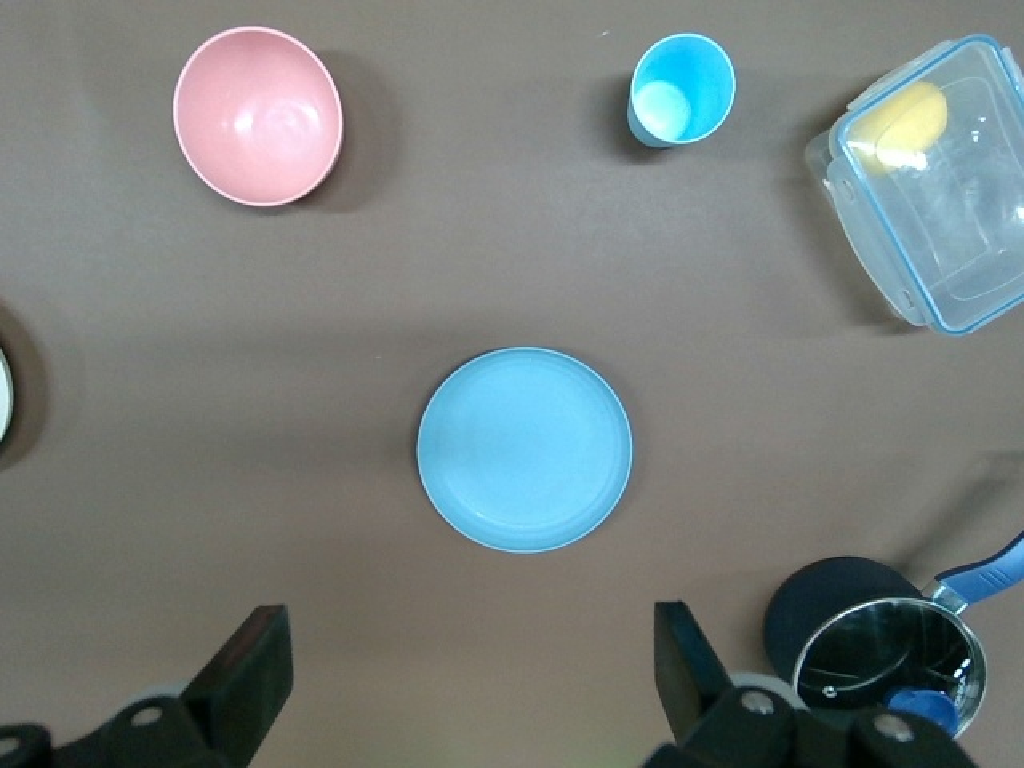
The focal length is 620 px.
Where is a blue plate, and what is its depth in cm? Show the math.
Pixel: (524, 448)
Opposite edges: (418, 450), (631, 450)
Size in the image = 631 − 418 = 213 px
Physical size ≈ 20.3 cm
Depth = focal length × physical size ÷ size in the image = 620 × 20.3 ÷ 213 = 59.1 cm
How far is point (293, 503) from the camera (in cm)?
62.2
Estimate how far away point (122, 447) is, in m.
0.614
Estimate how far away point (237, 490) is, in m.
0.622
